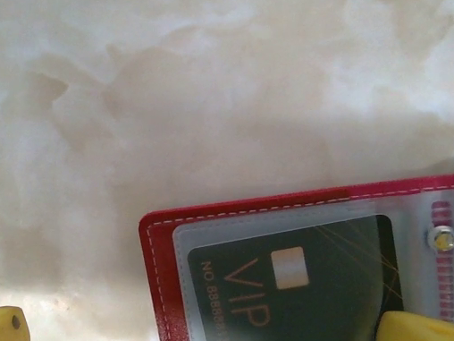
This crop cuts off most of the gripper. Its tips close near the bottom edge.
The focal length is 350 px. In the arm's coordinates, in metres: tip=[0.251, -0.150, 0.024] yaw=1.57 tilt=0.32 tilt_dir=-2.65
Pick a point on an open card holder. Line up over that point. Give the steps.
Open card holder: at (167, 322)
Going straight down, the gripper lands at: (204, 317)
Error right in the image ≈ -0.012 m
Error up in the image ≈ -0.004 m
Image right, in the arm's axes = (cos(yaw), sin(yaw)) = (cos(1.57), sin(1.57)) = (0.001, 1.000)
Image up, in the arm's axes = (-sin(yaw), cos(yaw)) = (-1.000, 0.001)
Move = error right × image right + error up × image up = -0.012 × (0.001, 1.000) + (-0.004) × (-1.000, 0.001) = (0.004, -0.012) m
Goal = tip + move = (0.251, -0.150) + (0.004, -0.012) = (0.255, -0.162) m
Distance to move = √(0.004² + (-0.012)²) = 0.013 m
Lined up before moving (within 0.02 m)? 0.013 < 0.02, so yes
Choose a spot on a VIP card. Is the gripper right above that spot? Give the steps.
VIP card: at (294, 303)
Going straight down, the gripper lands at: (204, 317)
Error right in the image ≈ 0.024 m
Error up in the image ≈ 0.006 m
Image right, in the arm's axes = (cos(yaw), sin(yaw)) = (cos(1.57), sin(1.57)) = (0.001, 1.000)
Image up, in the arm's axes = (-sin(yaw), cos(yaw)) = (-1.000, 0.001)
Move = error right × image right + error up × image up = 0.024 × (0.001, 1.000) + 0.006 × (-1.000, 0.001) = (-0.006, 0.024) m
Goal = tip + move = (0.251, -0.150) + (-0.006, 0.024) = (0.245, -0.126) m
Distance to move = √((-0.006)² + 0.024²) = 0.025 m
Lined up (within 0.02 m)? 0.025 ≥ 0.02, so no
